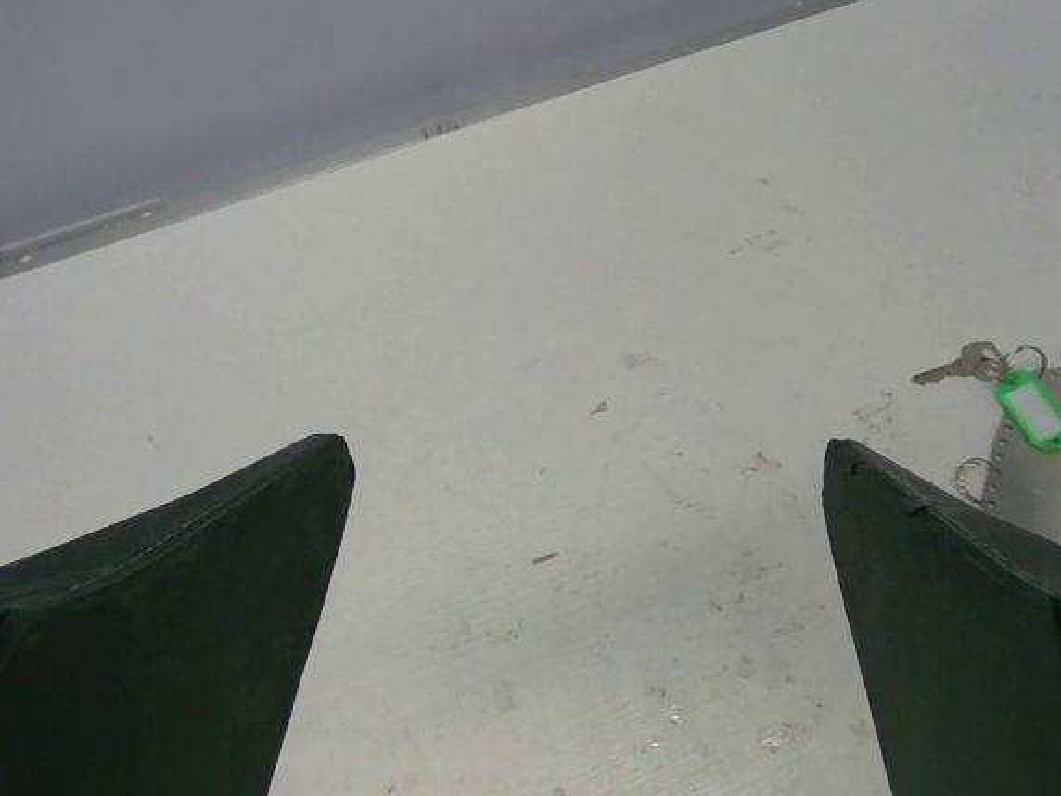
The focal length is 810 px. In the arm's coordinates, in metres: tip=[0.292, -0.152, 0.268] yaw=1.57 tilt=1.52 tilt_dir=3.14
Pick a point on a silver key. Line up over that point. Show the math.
Silver key: pixel (978, 364)
Going straight down, the gripper lands at: (655, 743)
Gap right in the picture ≈ 0.186 m
Gap up in the picture ≈ 0.192 m
Picture right, in the arm's axes = (cos(yaw), sin(yaw)) = (cos(1.57), sin(1.57)) = (0.001, 1.000)
Picture up, in the arm's axes = (-sin(yaw), cos(yaw)) = (-1.000, 0.001)
Move = gap right * picture right + gap up * picture up = 0.186 * (0.001, 1.000) + 0.192 * (-1.000, 0.001) = (-0.192, 0.186) m
Target = tip + move = (0.292, -0.152) + (-0.192, 0.186) = (0.100, 0.034) m
Distance to move = sqrt((-0.192)^2 + 0.186^2) = 0.267 m
Lined up before moving (within 0.02 m)? 0.267 >= 0.02, so no
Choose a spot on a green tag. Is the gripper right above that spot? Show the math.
Green tag: pixel (1034, 410)
Going straight down, the gripper lands at: (655, 743)
Gap right in the picture ≈ 0.206 m
Gap up in the picture ≈ 0.158 m
Picture right, in the arm's axes = (cos(yaw), sin(yaw)) = (cos(1.57), sin(1.57)) = (0.001, 1.000)
Picture up, in the arm's axes = (-sin(yaw), cos(yaw)) = (-1.000, 0.001)
Move = gap right * picture right + gap up * picture up = 0.206 * (0.001, 1.000) + 0.158 * (-1.000, 0.001) = (-0.158, 0.206) m
Target = tip + move = (0.292, -0.152) + (-0.158, 0.206) = (0.134, 0.054) m
Distance to move = sqrt((-0.158)^2 + 0.206^2) = 0.260 m
Lined up (within 0.02 m)? 0.260 >= 0.02, so no
